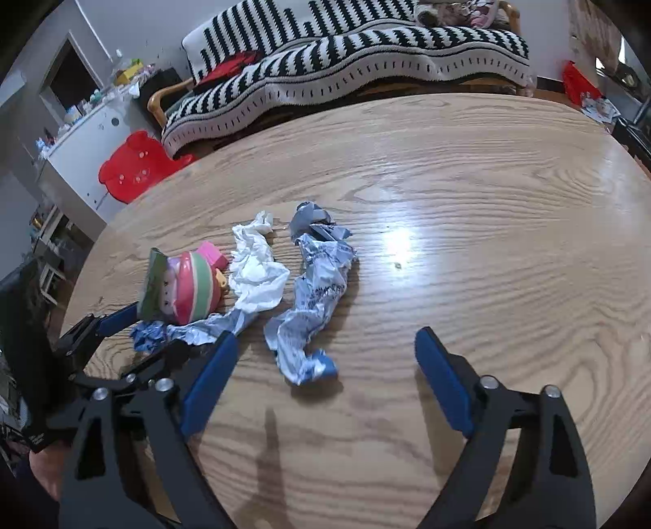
Judging by eye, the blue-white crumpled paper at (313, 293) is 141 millimeters from the camera.
Along the optical axis, the spot at pixel (444, 158) is offset behind the spot at pixel (127, 385) by 108 millimeters.
The distance separating the spot at pixel (175, 111) and the blue-white crumpled paper at (313, 293) is roughly 1260 millimeters.
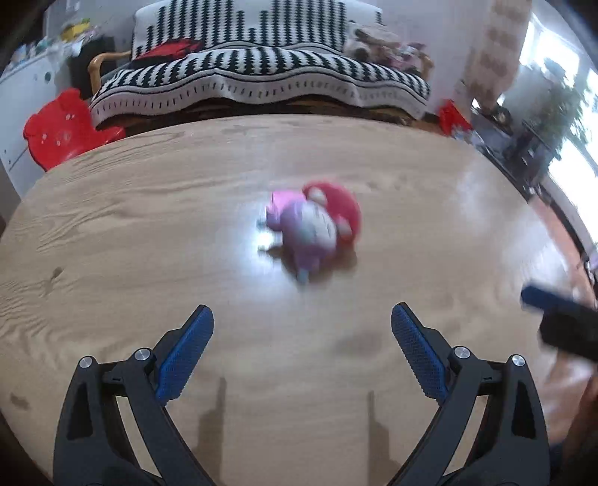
Judging by eye, the wooden table at (150, 224) is 194 millimeters from the camera.
Along the optical axis, the spot at pixel (436, 109) is offset behind the spot at pixel (230, 91) by 926 millimeters.
The distance separating the spot at pixel (230, 91) and the wooden table at (150, 224) is roughly 779 millimeters.
